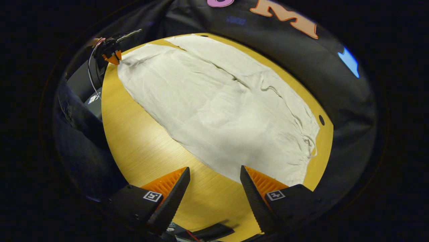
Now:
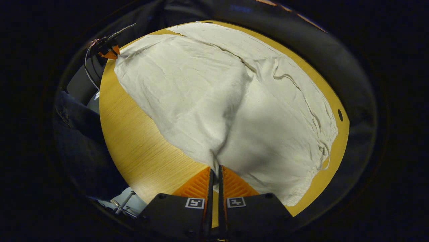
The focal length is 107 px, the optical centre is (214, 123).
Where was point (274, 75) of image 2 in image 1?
[261, 88]
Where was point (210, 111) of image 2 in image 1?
[210, 116]
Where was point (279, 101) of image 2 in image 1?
[263, 109]
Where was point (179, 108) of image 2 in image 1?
[183, 113]
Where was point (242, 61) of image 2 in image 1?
[234, 78]
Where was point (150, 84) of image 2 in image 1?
[156, 93]
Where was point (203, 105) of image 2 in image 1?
[204, 111]
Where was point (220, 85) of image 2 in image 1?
[216, 97]
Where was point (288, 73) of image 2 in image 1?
[272, 85]
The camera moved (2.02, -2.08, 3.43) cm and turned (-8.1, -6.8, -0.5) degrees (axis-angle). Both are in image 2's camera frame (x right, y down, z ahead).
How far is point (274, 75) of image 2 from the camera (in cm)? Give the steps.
Same point in image 1: (261, 88)
Lens distortion: too large to triangulate
Depth ≈ 18.2 cm
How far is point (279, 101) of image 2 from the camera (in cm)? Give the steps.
Same point in image 1: (263, 109)
Lens distortion: too large to triangulate
Depth ≈ 16.4 cm
